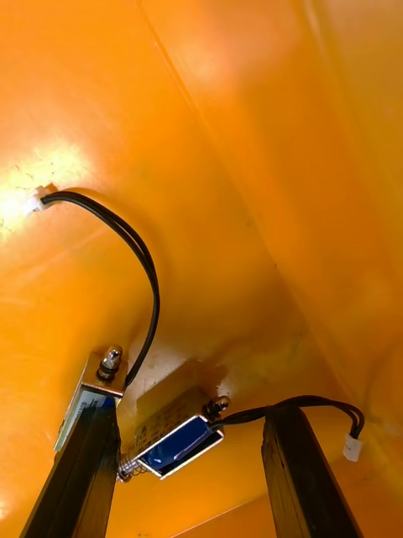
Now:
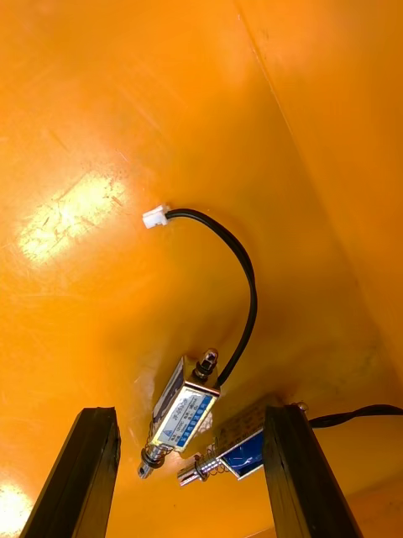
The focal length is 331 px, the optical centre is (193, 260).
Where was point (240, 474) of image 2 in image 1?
[162, 473]
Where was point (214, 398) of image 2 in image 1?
[117, 399]
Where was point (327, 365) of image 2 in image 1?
[251, 354]
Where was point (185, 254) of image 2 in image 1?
[76, 242]
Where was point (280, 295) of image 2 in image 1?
[189, 282]
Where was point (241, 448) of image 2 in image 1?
[159, 447]
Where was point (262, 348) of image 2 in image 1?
[177, 340]
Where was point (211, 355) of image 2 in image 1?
[113, 352]
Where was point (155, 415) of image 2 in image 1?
[64, 418]
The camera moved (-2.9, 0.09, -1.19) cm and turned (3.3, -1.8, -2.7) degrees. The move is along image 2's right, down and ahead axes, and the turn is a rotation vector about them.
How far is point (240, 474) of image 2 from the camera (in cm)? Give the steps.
Match in image 1: (162, 473)
Lens distortion: small
Corrected for the turn = (162, 473) rotated by (-3.3, 1.8, 2.7) degrees = (161, 499)
Disparity in x = 161 - 240 = -79 px
Pixels from centre = 161 - 193 = -32 px
Depth = (focal length · move right - pixels from centre · move ahead) / disparity = (331 · (-2.9) - (-32) · (-1.19)) / (-79) = (-959.9 - 38.08) / (-79) = -997.98 / (-79) = 12.6 cm
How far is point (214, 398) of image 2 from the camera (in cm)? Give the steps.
Match in image 1: (117, 399)
Lens distortion: small
Corrected for the turn = (117, 399) rotated by (-3.3, 1.8, 2.7) degrees = (119, 417)
Disparity in x = 119 - 214 = -95 px
Pixels from centre = 119 - 193 = -74 px
Depth = (focal length · move right - pixels from centre · move ahead) / disparity = (331 · (-2.9) - (-74) · (-1.19)) / (-95) = (-959.9 - 88.06) / (-95) = -1047.96 / (-95) = 11.0 cm
